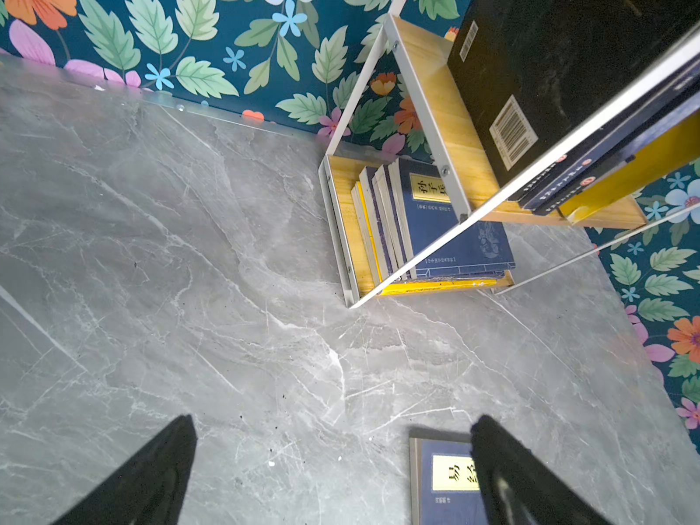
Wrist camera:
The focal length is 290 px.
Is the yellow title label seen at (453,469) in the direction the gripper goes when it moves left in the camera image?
no
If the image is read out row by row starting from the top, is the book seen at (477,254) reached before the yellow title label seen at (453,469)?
yes
